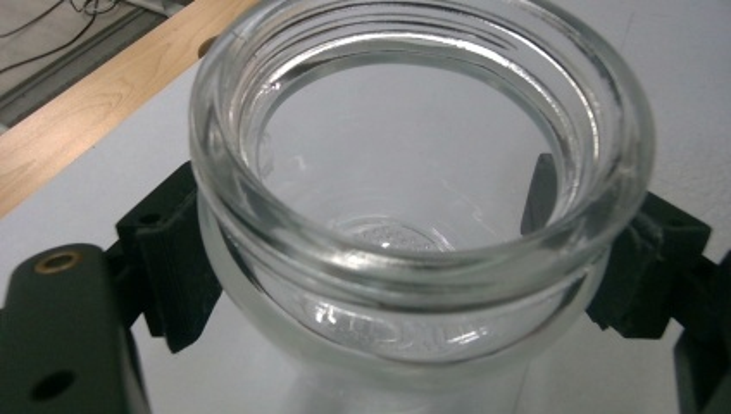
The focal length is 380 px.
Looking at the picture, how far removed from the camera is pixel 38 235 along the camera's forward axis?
0.217 metres

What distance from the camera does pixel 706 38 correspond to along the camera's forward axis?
312 millimetres

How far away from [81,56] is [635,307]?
2013 millimetres

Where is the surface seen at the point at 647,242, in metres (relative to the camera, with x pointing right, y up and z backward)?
(0.055, -0.007, -0.072)

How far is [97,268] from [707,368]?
0.353ft

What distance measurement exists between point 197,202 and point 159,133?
213mm

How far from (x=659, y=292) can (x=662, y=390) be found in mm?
140

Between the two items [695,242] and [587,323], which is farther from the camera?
[587,323]

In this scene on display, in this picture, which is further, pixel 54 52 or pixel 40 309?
pixel 54 52

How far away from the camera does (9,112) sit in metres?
1.343

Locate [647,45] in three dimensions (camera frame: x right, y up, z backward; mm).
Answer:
(232, 133, -306)

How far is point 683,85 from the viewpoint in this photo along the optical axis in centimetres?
27.9

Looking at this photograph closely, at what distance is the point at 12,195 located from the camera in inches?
9.93

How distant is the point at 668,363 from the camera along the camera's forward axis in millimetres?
176

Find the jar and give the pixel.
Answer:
(414,199)

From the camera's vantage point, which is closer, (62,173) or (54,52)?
(62,173)

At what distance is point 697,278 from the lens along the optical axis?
7.0 cm

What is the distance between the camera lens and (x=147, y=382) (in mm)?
174
